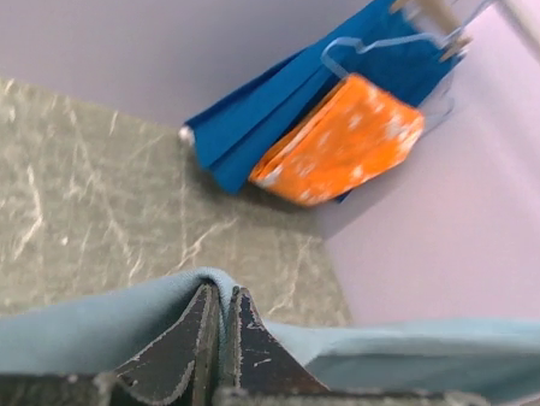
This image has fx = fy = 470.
Query: How far from the camera would you say the surface at (354, 268) is in m? Just the number.
Result: 1.045
Query: Looking at this photo, what's the depth of the surface at (427, 311) in m? Just the number.
Result: 0.915
Query: The surface at (504, 299) is less than 2 m from camera, true? Yes or no?
Result: yes
Query: Distance from the surface at (25, 270) to the surface at (72, 205) in m? Just the number.
Result: 0.133
Query: Depth reading at the surface at (72, 205) in m? Just the number.
Result: 0.676
Query: Distance from the surface at (504, 299) to the surface at (77, 146) in m? Just the number.
Result: 0.767
Query: distance from camera to the surface at (469, 222) in m? Just the number.
Result: 0.892
